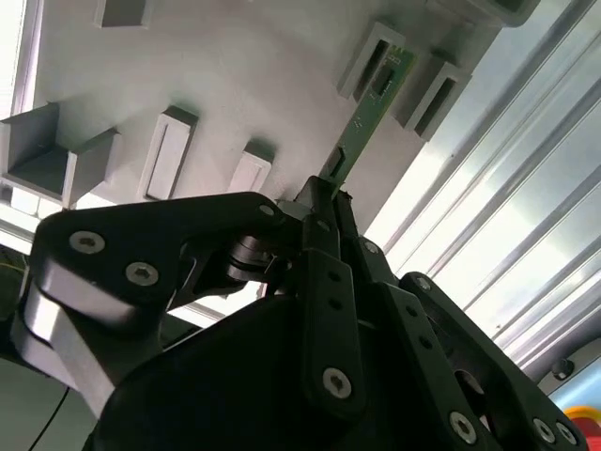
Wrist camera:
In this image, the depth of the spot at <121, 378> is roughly 6.2 cm.
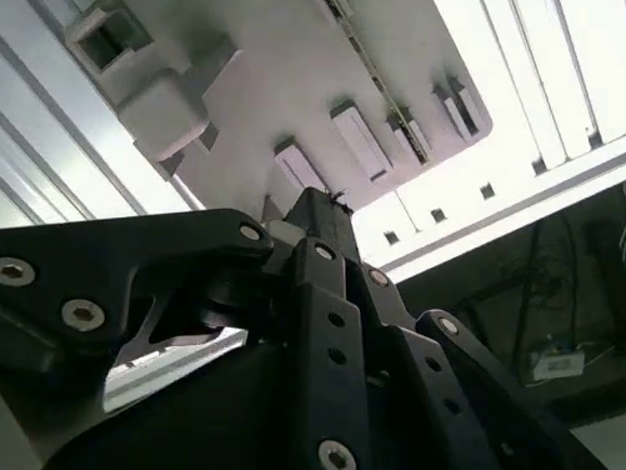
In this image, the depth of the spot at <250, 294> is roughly 11.0 cm.
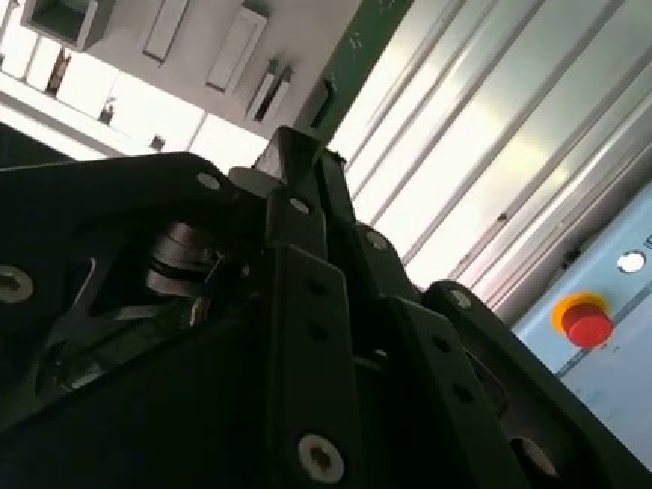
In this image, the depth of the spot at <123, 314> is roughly 9.9 cm.
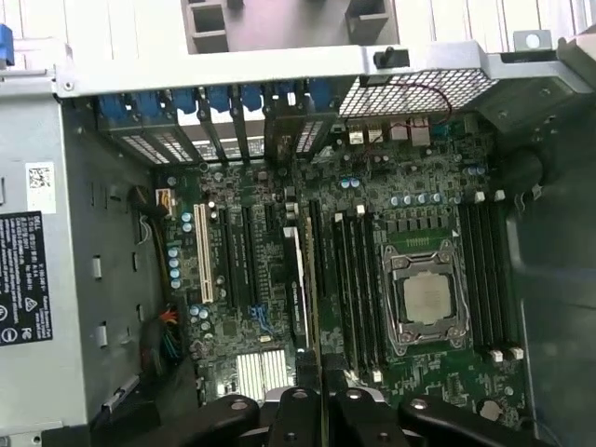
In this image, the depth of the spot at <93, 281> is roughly 20.3 cm.
